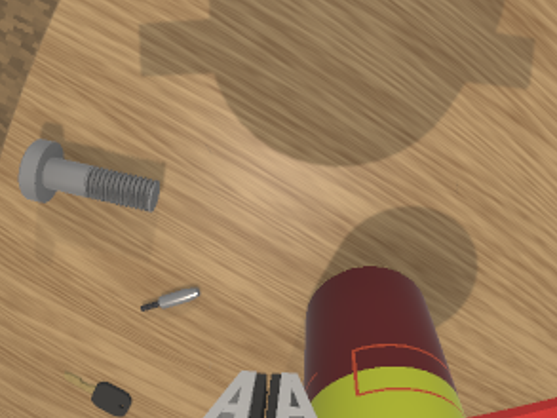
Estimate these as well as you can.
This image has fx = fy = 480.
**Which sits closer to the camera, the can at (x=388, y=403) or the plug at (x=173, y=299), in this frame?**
can

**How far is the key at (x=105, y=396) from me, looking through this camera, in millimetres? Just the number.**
287

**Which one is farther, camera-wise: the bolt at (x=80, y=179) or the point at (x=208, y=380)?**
point at (x=208, y=380)

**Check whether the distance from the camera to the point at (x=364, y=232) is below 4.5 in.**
nope

